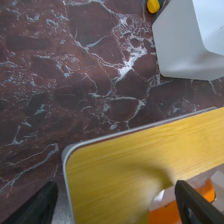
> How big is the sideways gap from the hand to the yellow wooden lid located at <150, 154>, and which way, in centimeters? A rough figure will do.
Right 3 cm
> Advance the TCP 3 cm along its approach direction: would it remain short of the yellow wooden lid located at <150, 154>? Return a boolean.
False
